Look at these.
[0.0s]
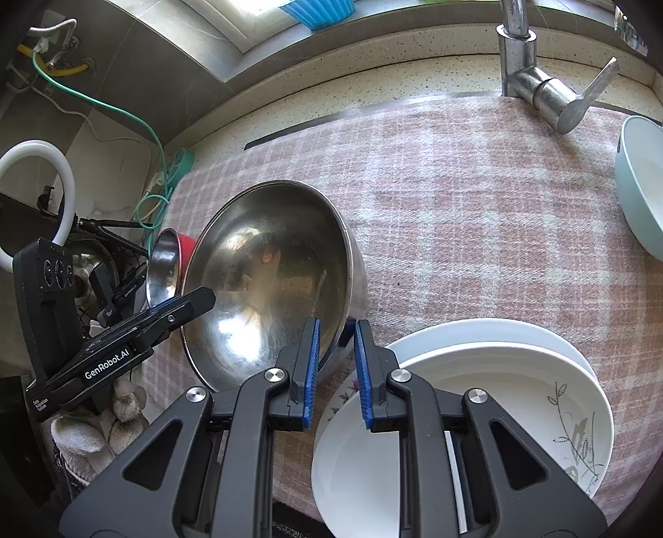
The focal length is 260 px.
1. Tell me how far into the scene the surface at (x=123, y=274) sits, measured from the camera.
Approximately 22.2 inches.
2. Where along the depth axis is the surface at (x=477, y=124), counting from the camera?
Approximately 6.9 inches.
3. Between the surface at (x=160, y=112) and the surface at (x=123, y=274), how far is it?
Approximately 18.3 inches.
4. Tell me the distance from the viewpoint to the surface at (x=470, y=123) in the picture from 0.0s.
Approximately 7.1 inches.
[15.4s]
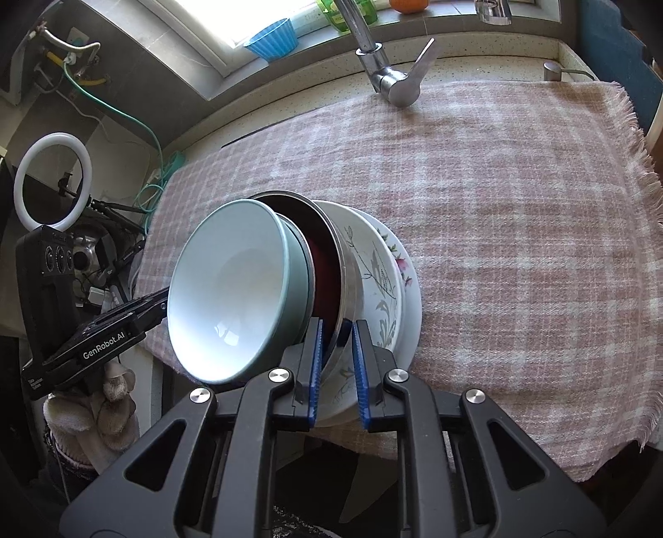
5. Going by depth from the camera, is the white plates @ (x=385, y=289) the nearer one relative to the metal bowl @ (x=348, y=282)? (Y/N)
N.
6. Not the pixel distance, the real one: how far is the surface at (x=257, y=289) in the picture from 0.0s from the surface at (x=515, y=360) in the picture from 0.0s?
Approximately 6.7 inches.
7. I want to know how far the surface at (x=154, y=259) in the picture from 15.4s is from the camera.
Approximately 17.9 inches.
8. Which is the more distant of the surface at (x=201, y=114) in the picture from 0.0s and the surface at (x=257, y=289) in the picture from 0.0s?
The surface at (x=201, y=114) in the picture from 0.0s.
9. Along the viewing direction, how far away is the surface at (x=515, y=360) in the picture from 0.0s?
Approximately 3.5 inches.
